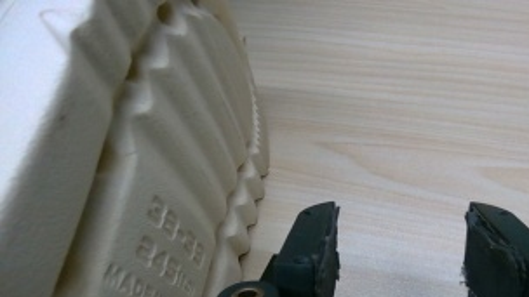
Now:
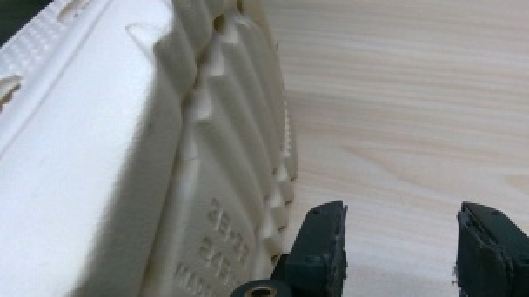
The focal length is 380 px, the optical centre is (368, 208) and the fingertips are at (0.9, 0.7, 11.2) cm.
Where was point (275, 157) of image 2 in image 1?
[240, 153]
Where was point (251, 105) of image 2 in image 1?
[206, 99]
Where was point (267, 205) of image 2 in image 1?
[231, 203]
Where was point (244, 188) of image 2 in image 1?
[198, 185]
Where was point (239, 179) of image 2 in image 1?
[191, 176]
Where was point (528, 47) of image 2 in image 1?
[508, 38]
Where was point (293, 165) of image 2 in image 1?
[263, 162]
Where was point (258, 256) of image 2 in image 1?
[219, 255]
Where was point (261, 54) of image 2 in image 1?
[219, 47]
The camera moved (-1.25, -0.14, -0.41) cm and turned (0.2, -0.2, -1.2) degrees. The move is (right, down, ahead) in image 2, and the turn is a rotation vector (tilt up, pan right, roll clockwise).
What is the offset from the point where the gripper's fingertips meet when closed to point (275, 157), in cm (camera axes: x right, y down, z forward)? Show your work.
In image 1: (240, 153)
Lens distortion: small
Corrected for the turn = (240, 153) rotated by (-0.2, 0.2, 1.2) degrees = (243, 152)
Shift in x = 243 − 275 = -32 px
Pixels from centre = 243 − 368 = -125 px
Depth = (focal length × move right − pixels from centre × move ahead) / shift = (380 × (-1.25) − (-125) × (-0.41)) / (-32) = (-475 − 51.25) / (-32) = -526.25 / (-32) = 16.4 cm
Right of the camera = (x − centre x) × depth / focal length = (275 − 368) × 16.4 / 380 = -4.0 cm
Down from the camera = (y − centre y) × depth / focal length = (157 − 208) × 16.4 / 380 = -2.2 cm
Offset = (right, down, depth) − fingertips = (-4.0, -2.2, 16.4) − (0.9, 0.7, 11.2) = (-4.9, -2.9, 5.2) cm
Would closing now pinch that exact spot? no
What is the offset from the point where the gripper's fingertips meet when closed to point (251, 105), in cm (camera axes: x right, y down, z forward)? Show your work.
In image 1: (206, 99)
Lens distortion: small
Corrected for the turn = (206, 99) rotated by (-0.2, 0.2, 1.2) degrees = (210, 97)
Shift in x = 210 − 251 = -41 px
Pixels from centre = 210 − 368 = -158 px
Depth = (focal length × move right − pixels from centre × move ahead) / shift = (380 × (-1.25) − (-158) × (-0.41)) / (-41) = (-475 − 64.78) / (-41) = -539.78 / (-41) = 13.2 cm
Right of the camera = (x − centre x) × depth / focal length = (251 − 368) × 13.2 / 380 = -4.1 cm
Down from the camera = (y − centre y) × depth / focal length = (105 − 208) × 13.2 / 380 = -3.6 cm
Offset = (right, down, depth) − fingertips = (-4.1, -3.6, 13.2) − (0.9, 0.7, 11.2) = (-5.0, -4.3, 2.0) cm
Would closing now pinch that exact spot? no
